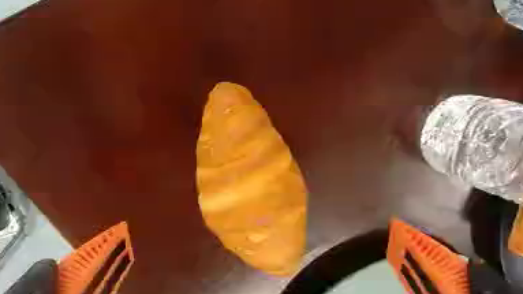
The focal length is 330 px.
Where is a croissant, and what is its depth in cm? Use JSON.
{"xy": [250, 182], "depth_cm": 18.6}
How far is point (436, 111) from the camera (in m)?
0.245
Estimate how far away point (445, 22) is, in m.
0.227
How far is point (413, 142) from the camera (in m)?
0.253
